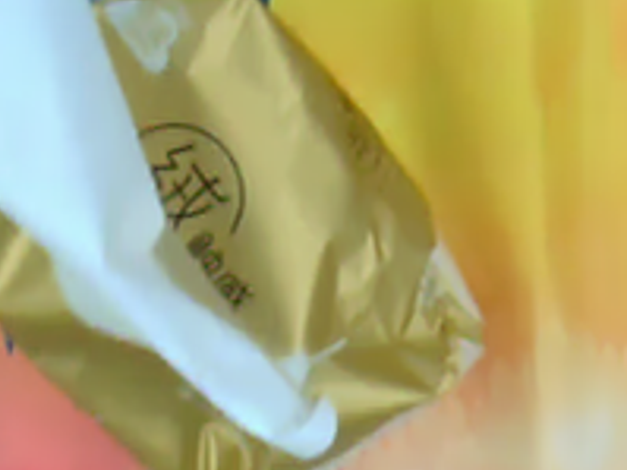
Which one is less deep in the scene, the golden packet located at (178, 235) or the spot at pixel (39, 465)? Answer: The nearer one is the golden packet located at (178, 235).
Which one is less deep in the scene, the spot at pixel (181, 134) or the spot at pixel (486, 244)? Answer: The nearer one is the spot at pixel (181, 134).
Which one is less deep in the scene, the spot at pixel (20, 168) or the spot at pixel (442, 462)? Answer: The nearer one is the spot at pixel (20, 168).
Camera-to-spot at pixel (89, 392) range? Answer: Maybe 13.8 inches.
